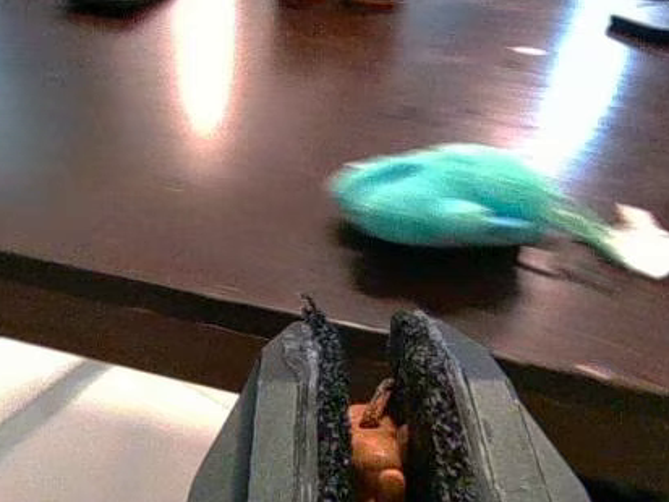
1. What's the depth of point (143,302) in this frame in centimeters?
About 27.4 cm
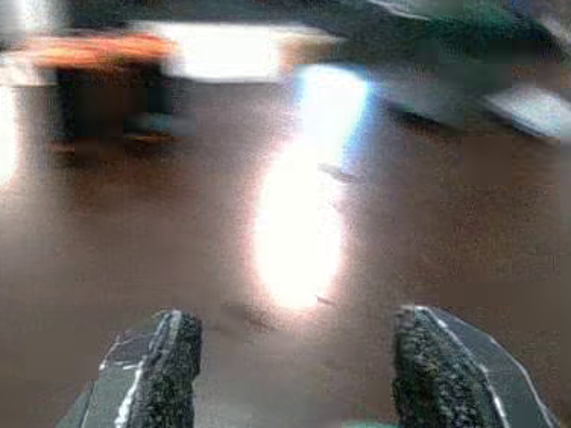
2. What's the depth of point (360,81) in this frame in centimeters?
About 78.3 cm
